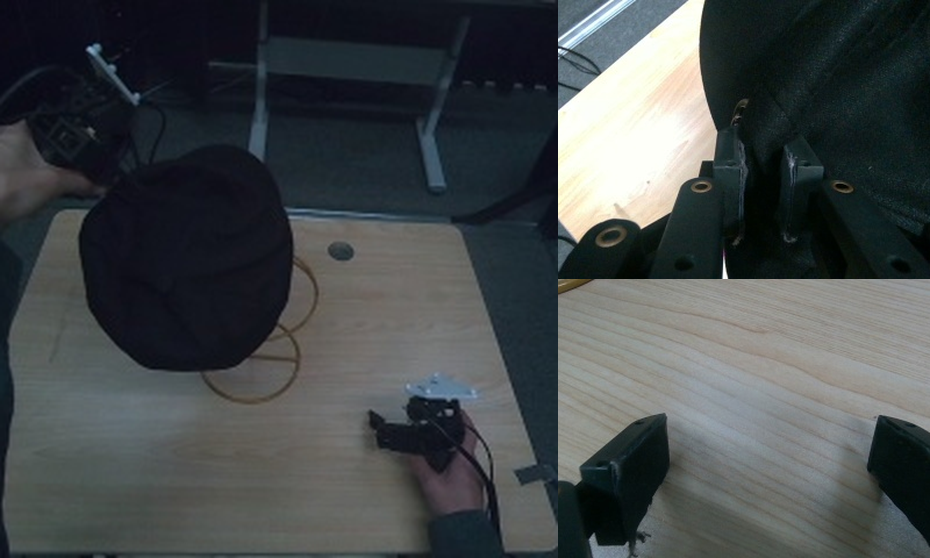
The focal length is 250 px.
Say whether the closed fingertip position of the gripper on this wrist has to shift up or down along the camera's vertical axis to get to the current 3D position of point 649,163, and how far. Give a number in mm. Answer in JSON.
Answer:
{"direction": "down", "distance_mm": 32}

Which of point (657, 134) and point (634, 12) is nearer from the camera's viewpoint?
point (657, 134)

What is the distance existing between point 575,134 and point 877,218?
0.468 metres

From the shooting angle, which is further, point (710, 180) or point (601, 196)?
point (601, 196)

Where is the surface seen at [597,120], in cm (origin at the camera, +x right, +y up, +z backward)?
(-24.7, 3.2, -41.5)

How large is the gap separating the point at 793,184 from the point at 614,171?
1.304ft

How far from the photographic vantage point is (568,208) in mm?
391

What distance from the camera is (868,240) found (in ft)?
0.183

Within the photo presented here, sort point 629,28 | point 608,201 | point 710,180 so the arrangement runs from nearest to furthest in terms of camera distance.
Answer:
point 710,180
point 608,201
point 629,28

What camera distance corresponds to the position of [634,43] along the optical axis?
107.5 centimetres

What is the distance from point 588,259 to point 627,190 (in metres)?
0.388

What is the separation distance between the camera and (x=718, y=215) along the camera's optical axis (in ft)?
0.207

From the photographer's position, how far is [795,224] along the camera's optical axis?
0.280 ft

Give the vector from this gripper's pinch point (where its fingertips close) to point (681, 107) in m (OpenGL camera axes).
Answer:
(-0.111, 0.062, -0.311)

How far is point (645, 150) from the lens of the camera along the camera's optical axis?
412 mm

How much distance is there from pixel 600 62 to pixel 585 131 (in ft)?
2.612

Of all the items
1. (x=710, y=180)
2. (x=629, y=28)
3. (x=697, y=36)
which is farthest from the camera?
(x=629, y=28)

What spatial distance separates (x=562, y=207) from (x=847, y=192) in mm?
463

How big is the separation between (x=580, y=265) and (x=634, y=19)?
4.146 ft

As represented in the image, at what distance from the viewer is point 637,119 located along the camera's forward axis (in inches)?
16.48

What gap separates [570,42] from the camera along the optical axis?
1056 millimetres

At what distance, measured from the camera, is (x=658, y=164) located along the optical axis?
16.12 inches

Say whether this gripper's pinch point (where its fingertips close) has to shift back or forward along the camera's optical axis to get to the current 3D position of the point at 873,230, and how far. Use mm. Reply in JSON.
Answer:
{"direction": "back", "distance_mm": 54}

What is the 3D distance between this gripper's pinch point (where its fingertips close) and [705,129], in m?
0.317

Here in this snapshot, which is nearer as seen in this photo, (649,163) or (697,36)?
(649,163)

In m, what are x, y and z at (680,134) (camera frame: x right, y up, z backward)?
(-0.106, 0.009, -0.418)

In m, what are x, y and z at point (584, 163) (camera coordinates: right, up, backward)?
(-0.264, -0.039, -0.403)
